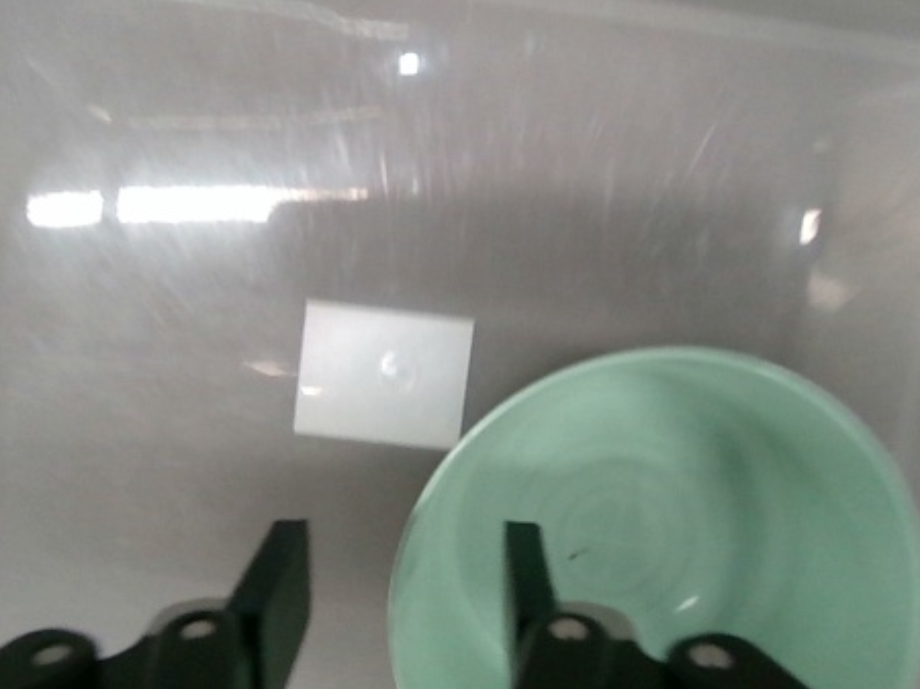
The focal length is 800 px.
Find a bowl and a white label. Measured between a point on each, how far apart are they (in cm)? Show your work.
Bowl: pixel (712, 555), depth ~ 22.3 cm
White label: pixel (385, 375), depth ~ 21.4 cm
Difference across the image ~ 10.5 cm
Depth difference = 22.3 - 21.4 = 0.9 cm
Total distance = sqrt(difference across the image**2 + depth difference**2) = sqrt(10.5**2 + 0.9**2) = 10.5 cm
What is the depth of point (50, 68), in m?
0.202
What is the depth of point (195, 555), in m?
0.216
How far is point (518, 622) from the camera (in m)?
0.127
